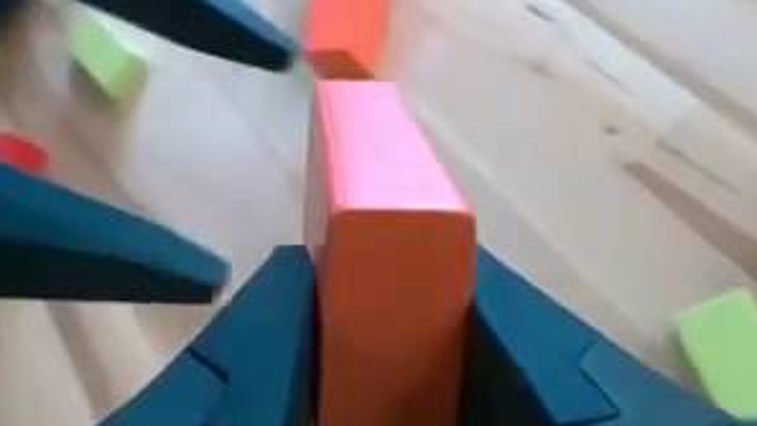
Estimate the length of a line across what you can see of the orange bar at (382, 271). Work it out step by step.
Physical size: about 1.6 cm
Opposite edges: (314, 271), (472, 271)
Size in the image = 472 - 314 = 158 px
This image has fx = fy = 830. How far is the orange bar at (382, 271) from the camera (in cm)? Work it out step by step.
Distance from the camera = focal length * physical size / size in the image = 830 * 1.6 / 158 = 8.4 cm
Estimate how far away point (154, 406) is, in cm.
6.5
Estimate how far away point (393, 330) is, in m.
0.086
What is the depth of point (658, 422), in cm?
6.2
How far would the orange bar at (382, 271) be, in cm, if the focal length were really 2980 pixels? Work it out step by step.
Distance from the camera = focal length * physical size / size in the image = 2980 * 1.6 / 158 = 30.2 cm
